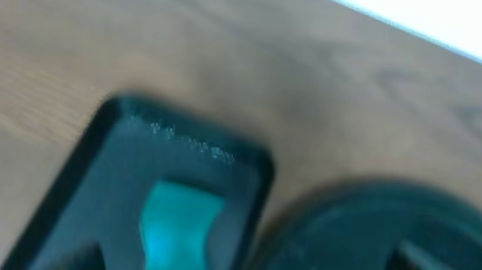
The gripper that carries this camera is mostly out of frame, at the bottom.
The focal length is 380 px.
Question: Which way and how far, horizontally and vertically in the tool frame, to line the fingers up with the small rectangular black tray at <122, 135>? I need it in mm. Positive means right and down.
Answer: (-132, 113)

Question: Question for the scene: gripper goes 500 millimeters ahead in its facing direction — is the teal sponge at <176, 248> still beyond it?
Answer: Nope.

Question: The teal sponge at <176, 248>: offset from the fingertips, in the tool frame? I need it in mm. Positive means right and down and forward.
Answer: (-62, 175, 189)

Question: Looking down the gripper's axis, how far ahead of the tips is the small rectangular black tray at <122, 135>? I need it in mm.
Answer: 291

